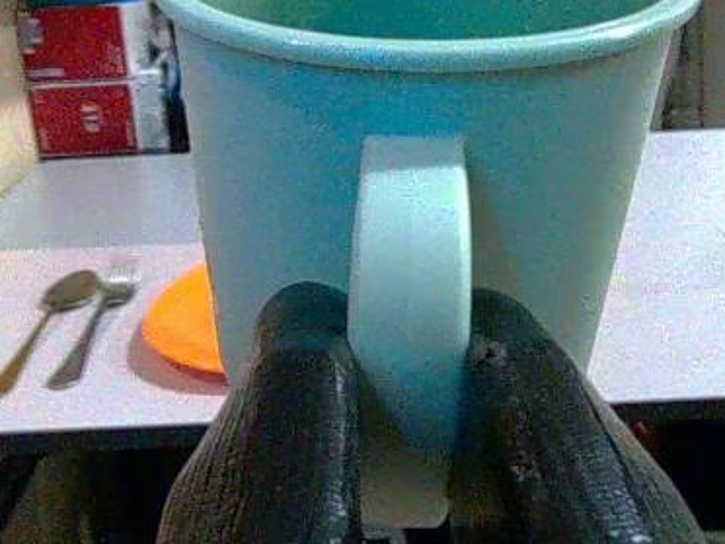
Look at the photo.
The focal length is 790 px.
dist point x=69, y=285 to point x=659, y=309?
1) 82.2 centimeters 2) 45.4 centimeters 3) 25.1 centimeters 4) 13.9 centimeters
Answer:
2
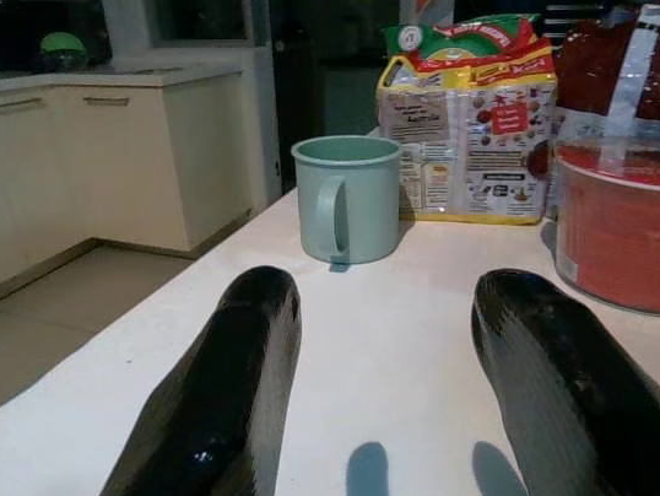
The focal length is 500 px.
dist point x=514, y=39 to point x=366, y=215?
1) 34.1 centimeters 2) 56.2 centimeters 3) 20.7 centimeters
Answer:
3
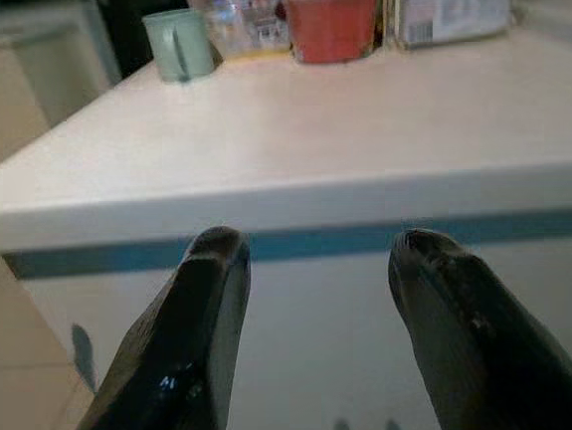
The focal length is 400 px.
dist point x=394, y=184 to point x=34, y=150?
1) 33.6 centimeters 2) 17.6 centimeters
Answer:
1
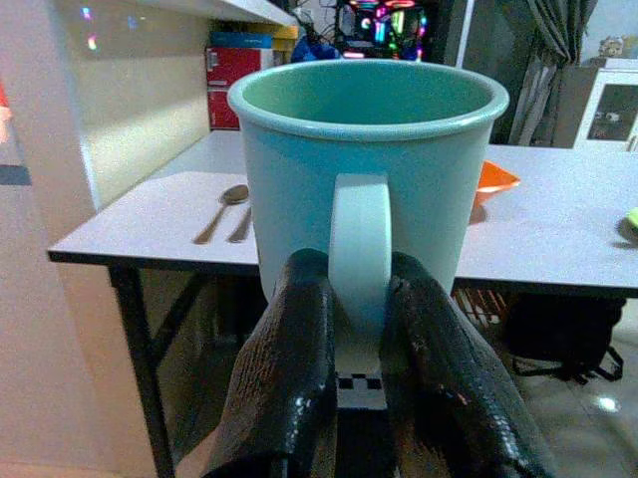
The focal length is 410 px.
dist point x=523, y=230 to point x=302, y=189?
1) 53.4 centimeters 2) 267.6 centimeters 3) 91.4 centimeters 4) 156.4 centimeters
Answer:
1
